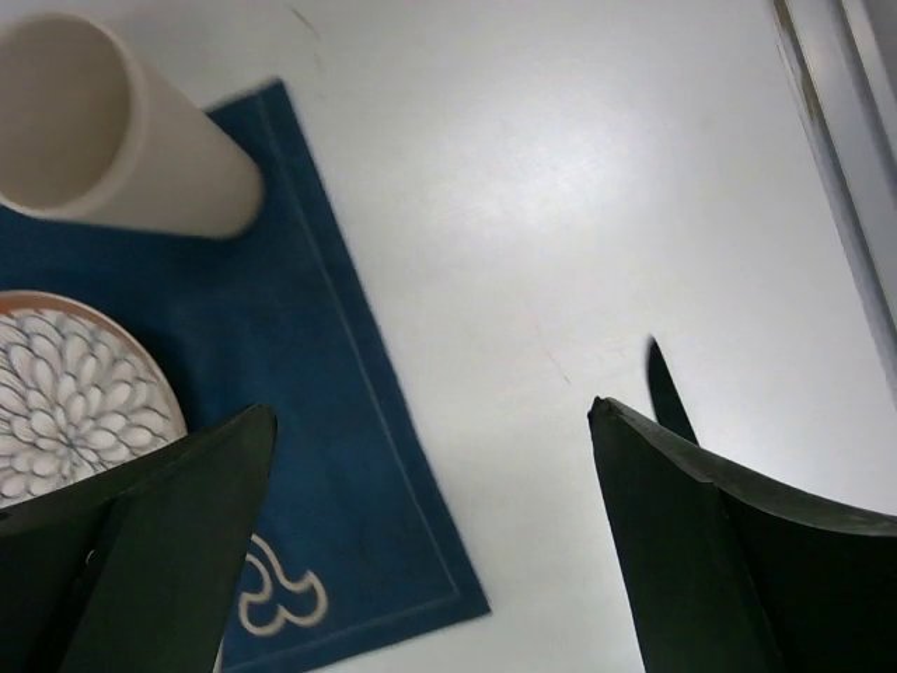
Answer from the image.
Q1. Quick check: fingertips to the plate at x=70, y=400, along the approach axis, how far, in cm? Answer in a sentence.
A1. It's 12.4 cm.

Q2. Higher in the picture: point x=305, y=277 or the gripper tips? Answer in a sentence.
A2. In the picture, point x=305, y=277 appears higher than the gripper tips.

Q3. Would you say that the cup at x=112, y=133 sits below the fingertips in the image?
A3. No.

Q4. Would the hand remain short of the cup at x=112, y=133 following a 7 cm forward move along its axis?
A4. Yes

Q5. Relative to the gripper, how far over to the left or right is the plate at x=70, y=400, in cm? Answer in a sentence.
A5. It's 24.8 cm left.

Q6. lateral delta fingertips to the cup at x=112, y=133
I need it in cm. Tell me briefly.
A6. 16.3 cm left or so.

